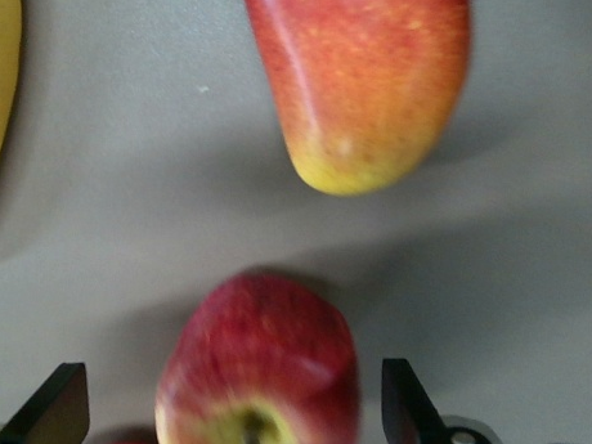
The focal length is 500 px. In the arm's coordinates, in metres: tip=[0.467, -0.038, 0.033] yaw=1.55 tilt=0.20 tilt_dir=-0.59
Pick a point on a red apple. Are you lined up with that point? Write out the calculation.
Red apple: pixel (258, 393)
Going straight down, the gripper lands at: (237, 371)
Offset right in the image: about 0.009 m
Offset up in the image: about 0.004 m
Image right, in the arm's axes = (cos(yaw), sin(yaw)) = (cos(1.55), sin(1.55)) = (0.021, 1.000)
Image up, in the arm's axes = (-sin(yaw), cos(yaw)) = (-1.000, 0.021)
Move = offset right * image right + offset up * image up = 0.009 * (0.021, 1.000) + 0.004 * (-1.000, 0.021) = (-0.004, 0.009) m
Goal = tip + move = (0.467, -0.038) + (-0.004, 0.009) = (0.463, -0.029) m
Length of the move = sqrt((-0.004)^2 + 0.009^2) = 0.010 m
Lined up (within 0.02 m)? 0.010 < 0.02, so yes
